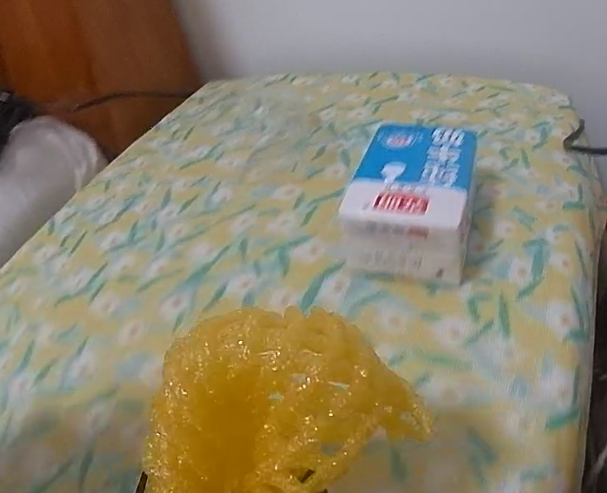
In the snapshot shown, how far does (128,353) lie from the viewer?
258mm

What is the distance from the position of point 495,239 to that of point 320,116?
216 mm

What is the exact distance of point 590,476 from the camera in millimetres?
275

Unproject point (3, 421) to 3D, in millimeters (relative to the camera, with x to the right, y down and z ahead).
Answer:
(-163, 90, 230)

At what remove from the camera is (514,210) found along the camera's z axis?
30.1 centimetres

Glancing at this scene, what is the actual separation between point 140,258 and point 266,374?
225 millimetres

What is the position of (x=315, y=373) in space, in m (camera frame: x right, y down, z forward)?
(0.003, 0.031, 0.123)

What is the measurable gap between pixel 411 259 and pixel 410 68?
331 millimetres

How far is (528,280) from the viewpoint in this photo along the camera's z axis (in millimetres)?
253

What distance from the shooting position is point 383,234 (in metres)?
0.25

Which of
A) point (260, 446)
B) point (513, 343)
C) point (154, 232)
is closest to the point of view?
point (260, 446)

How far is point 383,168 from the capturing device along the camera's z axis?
0.916 ft

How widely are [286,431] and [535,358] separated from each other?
15.2 cm

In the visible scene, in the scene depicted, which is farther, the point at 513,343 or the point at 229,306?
the point at 229,306

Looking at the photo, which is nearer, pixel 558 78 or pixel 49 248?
pixel 49 248

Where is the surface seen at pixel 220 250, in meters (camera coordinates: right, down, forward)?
(-0.051, 0.002, 0.315)

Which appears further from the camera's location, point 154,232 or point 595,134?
point 595,134

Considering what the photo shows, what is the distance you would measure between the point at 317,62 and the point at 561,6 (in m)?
0.27

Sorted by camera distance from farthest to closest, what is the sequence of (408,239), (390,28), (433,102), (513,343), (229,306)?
1. (390,28)
2. (433,102)
3. (229,306)
4. (408,239)
5. (513,343)

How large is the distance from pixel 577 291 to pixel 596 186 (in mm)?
154

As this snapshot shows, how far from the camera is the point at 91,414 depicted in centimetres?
22.8

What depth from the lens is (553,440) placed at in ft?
0.60

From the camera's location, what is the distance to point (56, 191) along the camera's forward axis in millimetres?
435
